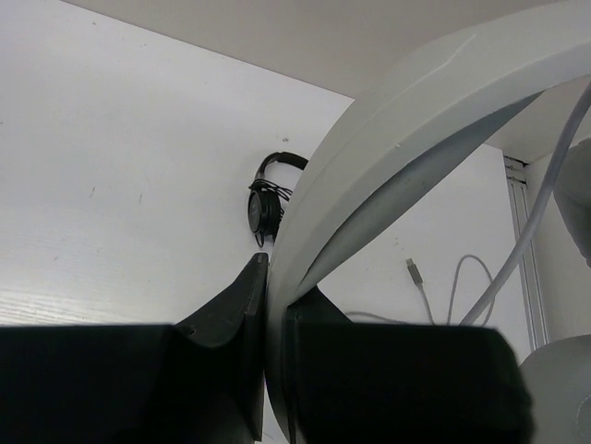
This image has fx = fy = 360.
Query: Need depth of pixel [507, 329] from the camera.
Result: 676 millimetres.
Query: Need depth of pixel [488, 248] from the camera.
Result: 728 millimetres.
Query: Need depth of pixel [439, 235] from the camera.
Result: 696 millimetres.
